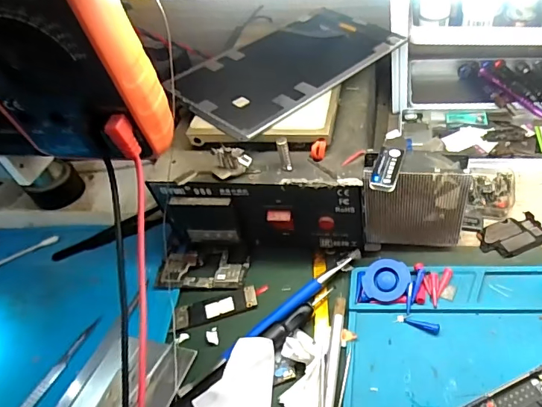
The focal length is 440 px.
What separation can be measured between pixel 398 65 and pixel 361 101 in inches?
4.42

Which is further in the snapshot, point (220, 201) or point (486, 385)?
point (220, 201)

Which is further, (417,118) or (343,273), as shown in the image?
(417,118)

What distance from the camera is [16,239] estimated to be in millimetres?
474

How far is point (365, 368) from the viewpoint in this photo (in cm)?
30.4

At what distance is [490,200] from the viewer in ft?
1.241

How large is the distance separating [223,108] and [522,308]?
0.285 metres

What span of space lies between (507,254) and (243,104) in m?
0.253

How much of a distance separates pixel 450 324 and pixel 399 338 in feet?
0.133

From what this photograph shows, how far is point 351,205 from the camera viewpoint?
33.3cm

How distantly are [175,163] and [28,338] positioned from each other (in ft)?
0.576

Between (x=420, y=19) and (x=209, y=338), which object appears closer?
(x=209, y=338)

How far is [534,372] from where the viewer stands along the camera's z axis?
263mm

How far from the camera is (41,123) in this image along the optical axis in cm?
29.2

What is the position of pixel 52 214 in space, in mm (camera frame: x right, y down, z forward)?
(-199, 12, 474)

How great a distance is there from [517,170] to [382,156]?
186 millimetres

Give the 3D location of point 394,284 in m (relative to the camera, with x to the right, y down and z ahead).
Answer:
(0.098, 0.064, 0.333)

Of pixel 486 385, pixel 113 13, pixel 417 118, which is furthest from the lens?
pixel 417 118

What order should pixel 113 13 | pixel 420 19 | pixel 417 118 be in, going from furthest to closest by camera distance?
pixel 417 118, pixel 420 19, pixel 113 13

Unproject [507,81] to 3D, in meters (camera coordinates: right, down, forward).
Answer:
(0.277, -0.145, 0.475)

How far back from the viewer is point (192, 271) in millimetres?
401

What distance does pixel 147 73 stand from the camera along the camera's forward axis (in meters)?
0.270

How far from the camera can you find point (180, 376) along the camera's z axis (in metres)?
0.334
